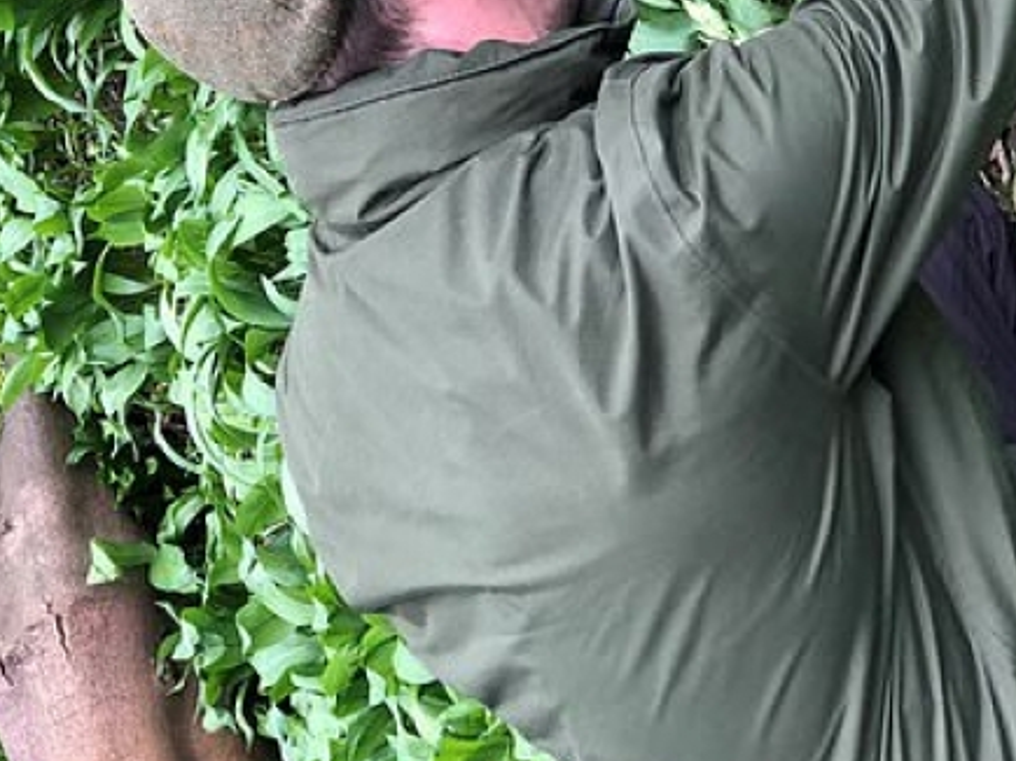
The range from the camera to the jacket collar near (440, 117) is 1.63 m.
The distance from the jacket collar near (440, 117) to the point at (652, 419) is 0.21 m.
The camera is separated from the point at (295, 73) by 1.67 m.
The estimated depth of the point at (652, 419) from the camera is 1.54 m.
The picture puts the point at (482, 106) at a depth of 1.63 m.
